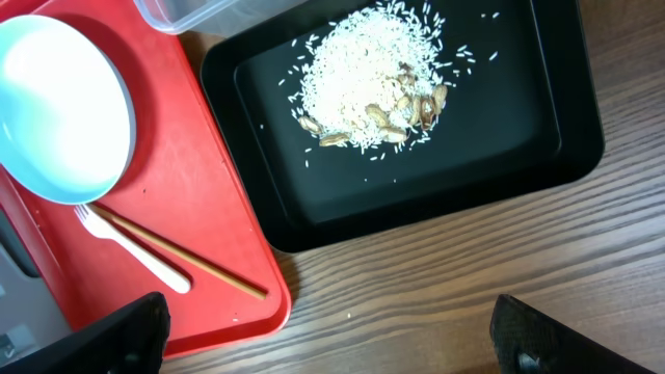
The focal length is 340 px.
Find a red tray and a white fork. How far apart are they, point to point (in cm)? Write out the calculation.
Red tray: pixel (179, 193), depth ≈ 35.1 cm
White fork: pixel (96, 223), depth ≈ 37.4 cm
Offset in the image plane ≈ 11.0 cm
Depth offset = 37.4 - 35.1 = 2.3 cm
Total distance = √(offset in the image plane² + depth offset²) = √(11.0² + 2.3²) = 11.2 cm
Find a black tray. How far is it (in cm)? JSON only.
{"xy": [515, 144], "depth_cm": 27.7}
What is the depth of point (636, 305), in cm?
29.4
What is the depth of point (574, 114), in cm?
25.2
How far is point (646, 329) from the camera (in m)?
0.297
